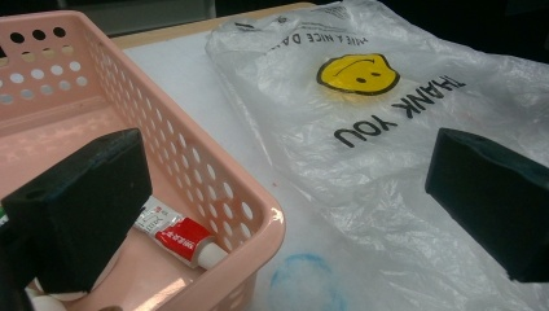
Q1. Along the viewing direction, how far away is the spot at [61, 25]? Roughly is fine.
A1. It's about 10 inches away.

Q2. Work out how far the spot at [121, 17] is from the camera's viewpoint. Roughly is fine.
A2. Maybe 57 inches.

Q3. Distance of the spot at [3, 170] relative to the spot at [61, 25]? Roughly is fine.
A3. ~5 inches

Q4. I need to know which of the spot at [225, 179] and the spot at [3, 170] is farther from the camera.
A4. The spot at [3, 170] is deeper.

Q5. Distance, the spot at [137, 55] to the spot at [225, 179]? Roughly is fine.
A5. My estimate is 13 inches.

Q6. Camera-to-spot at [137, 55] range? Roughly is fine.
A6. Close to 15 inches.

